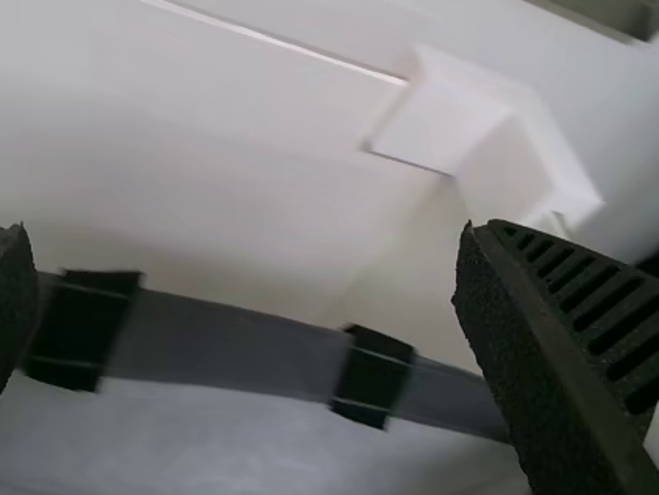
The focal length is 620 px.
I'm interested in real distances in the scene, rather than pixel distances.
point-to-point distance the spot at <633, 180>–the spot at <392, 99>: 0.529 m
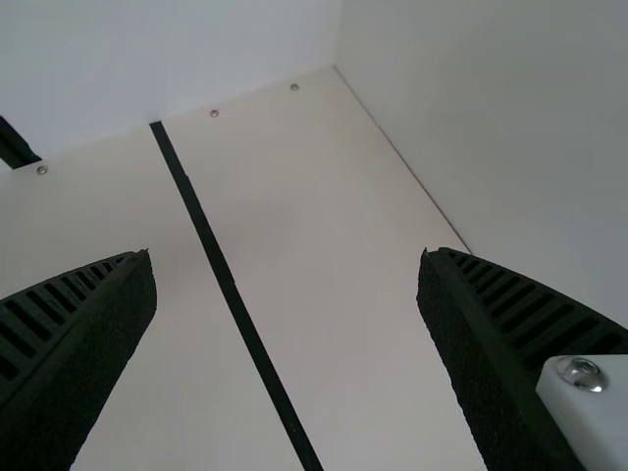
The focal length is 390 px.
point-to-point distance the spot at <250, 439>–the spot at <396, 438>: 0.160 m
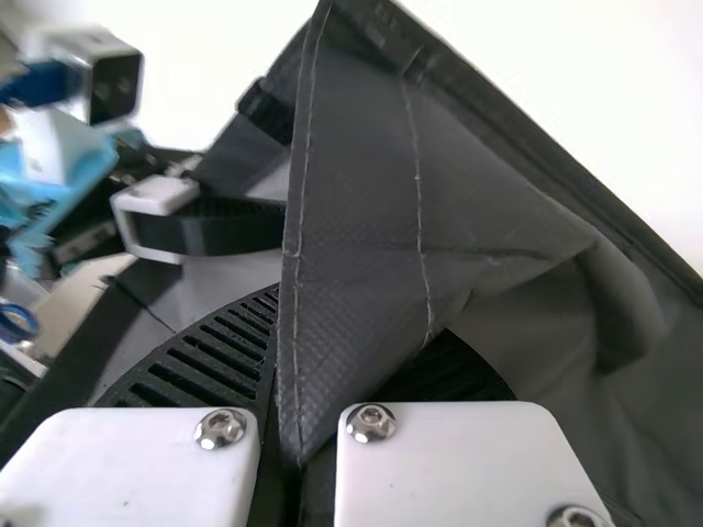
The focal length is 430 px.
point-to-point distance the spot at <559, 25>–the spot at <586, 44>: 0.035 m
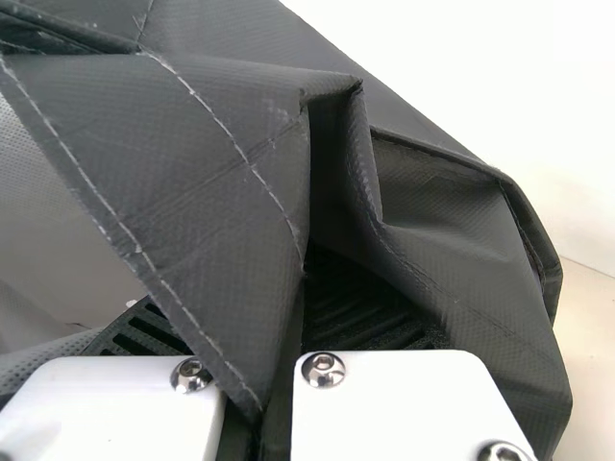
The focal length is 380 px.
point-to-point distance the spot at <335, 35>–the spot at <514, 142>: 0.178 m
